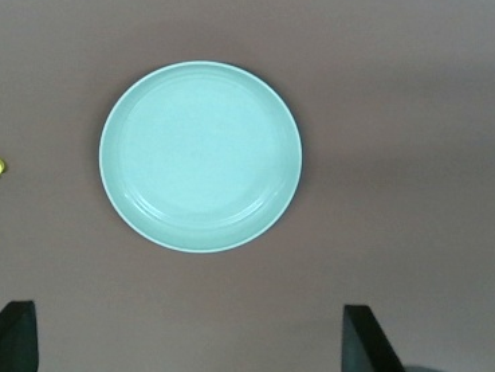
Question: How far are the pincers' tips from the blue plate at (x=200, y=141)?
Answer: 14.4 in

